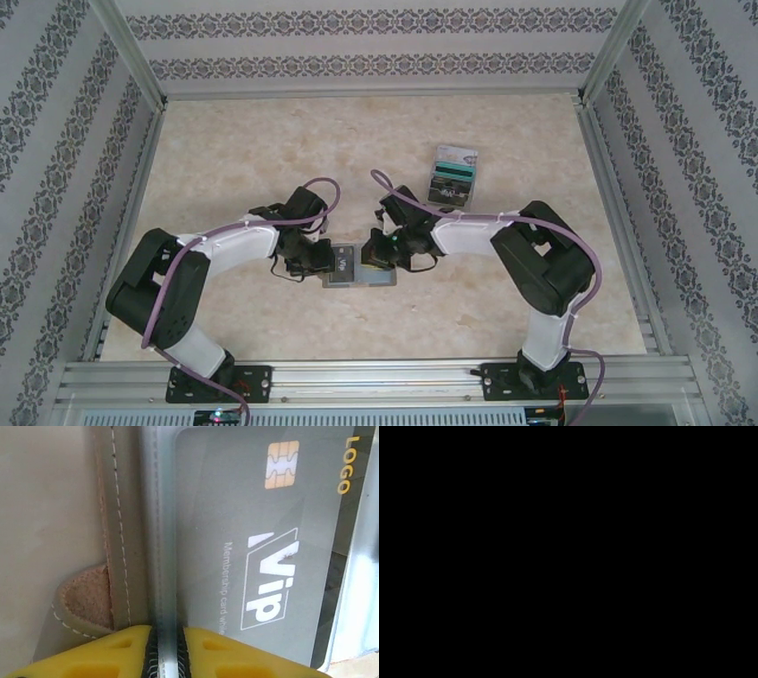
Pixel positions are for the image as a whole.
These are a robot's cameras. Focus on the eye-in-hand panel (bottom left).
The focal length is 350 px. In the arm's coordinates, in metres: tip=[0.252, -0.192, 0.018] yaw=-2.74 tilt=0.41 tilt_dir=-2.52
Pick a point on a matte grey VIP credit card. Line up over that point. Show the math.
Matte grey VIP credit card: pixel (269, 557)
Going straight down, the gripper lands at: (167, 643)
Offset right in the picture ≈ 0.027 m
Offset up in the picture ≈ 0.022 m
Picture right, in the arm's axes = (cos(yaw), sin(yaw)) = (cos(-2.74), sin(-2.74)) = (-0.920, -0.391)
Picture up, in the arm's axes = (-sin(yaw), cos(yaw)) = (0.391, -0.920)
Move = offset right × picture right + offset up × picture up = 0.027 × (-0.920, -0.391) + 0.022 × (0.391, -0.920) = (-0.016, -0.031) m
Target = tip + move = (0.252, -0.192) + (-0.016, -0.031) = (0.236, -0.223) m
Distance to move = √((-0.016)² + (-0.031)²) = 0.035 m
Lined up before the move (within 0.02 m)? 0.035 ≥ 0.02, so no
